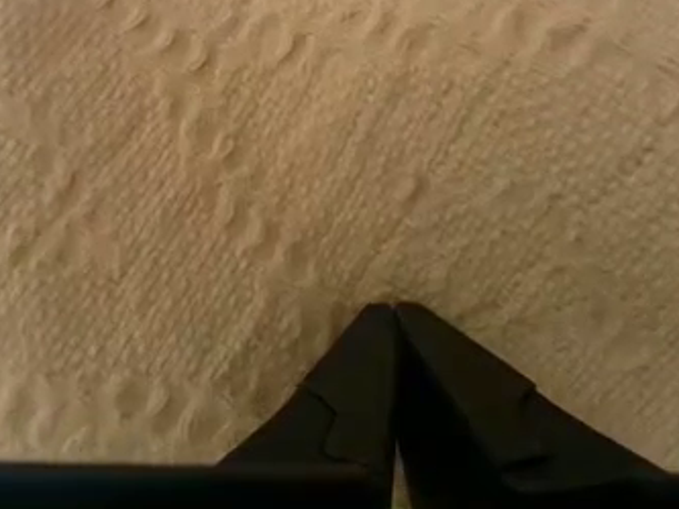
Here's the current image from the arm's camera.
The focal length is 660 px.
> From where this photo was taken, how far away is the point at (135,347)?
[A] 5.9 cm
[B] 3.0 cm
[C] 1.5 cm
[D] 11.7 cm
[D] 11.7 cm
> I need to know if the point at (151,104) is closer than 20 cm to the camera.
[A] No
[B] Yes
[B] Yes
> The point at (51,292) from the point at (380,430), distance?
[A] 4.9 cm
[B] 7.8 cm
[B] 7.8 cm
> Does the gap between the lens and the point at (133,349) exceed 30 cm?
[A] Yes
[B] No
[B] No
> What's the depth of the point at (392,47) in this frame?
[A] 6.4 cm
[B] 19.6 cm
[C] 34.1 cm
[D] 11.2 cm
[D] 11.2 cm
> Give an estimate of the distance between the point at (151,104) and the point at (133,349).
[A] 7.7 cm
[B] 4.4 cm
[B] 4.4 cm
